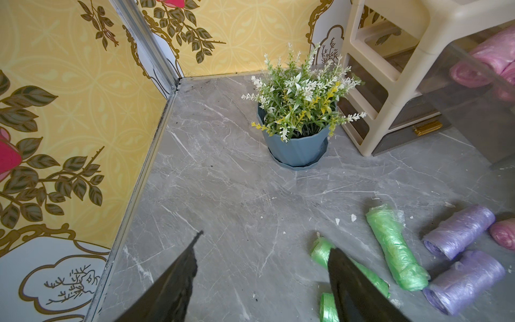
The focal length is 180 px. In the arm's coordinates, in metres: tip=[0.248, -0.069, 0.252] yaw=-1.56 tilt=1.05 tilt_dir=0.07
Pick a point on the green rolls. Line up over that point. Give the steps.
Green rolls: at (395, 245)
Going straight down, the gripper lands at: (274, 274)
Error right in the image ≈ 0.184 m
Error up in the image ≈ 0.032 m
Image right, in the arm's axes = (cos(yaw), sin(yaw)) = (cos(-1.56), sin(-1.56)) = (0.011, -1.000)
Image up, in the arm's axes = (-sin(yaw), cos(yaw)) = (1.000, 0.011)
Move = error right × image right + error up × image up = 0.184 × (0.011, -1.000) + 0.032 × (1.000, 0.011) = (0.034, -0.184) m
Goal = tip + move = (0.248, -0.069) + (0.034, -0.184) = (0.282, -0.253) m
Length of the move = √(0.034² + (-0.184)²) = 0.187 m
Lined up before the move (within 0.02 m)? 0.187 ≥ 0.02, so no
